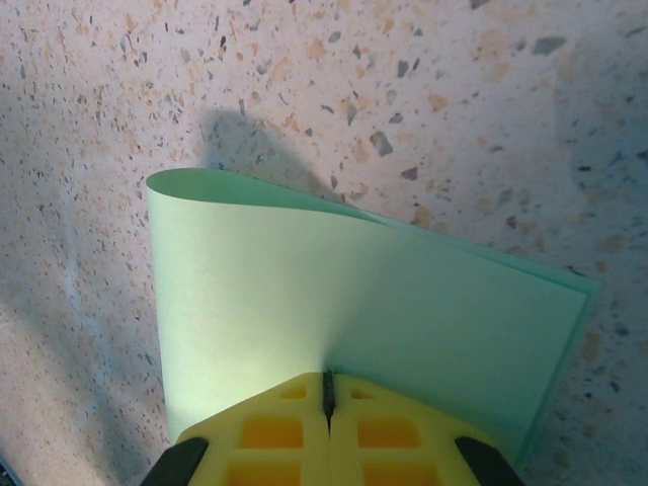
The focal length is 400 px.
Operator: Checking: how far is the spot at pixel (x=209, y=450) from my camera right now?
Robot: 6 cm.
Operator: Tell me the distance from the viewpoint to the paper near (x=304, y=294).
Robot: 8 cm.
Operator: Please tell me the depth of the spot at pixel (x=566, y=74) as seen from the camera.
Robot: 5 cm.
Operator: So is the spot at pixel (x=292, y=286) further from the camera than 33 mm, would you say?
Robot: Yep.
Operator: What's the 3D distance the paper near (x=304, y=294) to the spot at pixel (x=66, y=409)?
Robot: 22 cm.
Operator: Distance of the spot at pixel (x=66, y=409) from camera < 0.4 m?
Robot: Yep.
